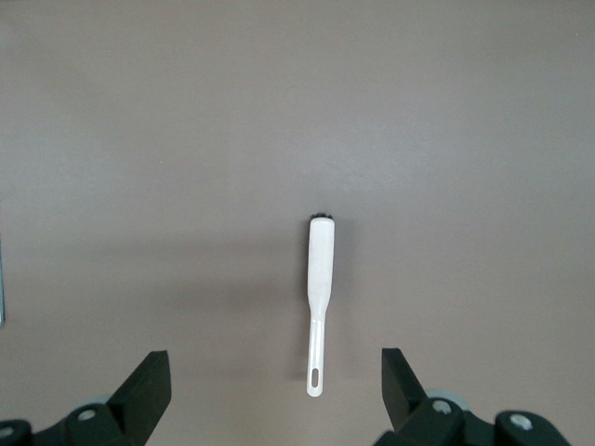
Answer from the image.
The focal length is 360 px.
camera range to the point at (20, 59) = 59cm
camera range to the point at (255, 19) = 58cm
camera range to the point at (397, 427) = 9cm
camera range to the point at (52, 173) = 60cm
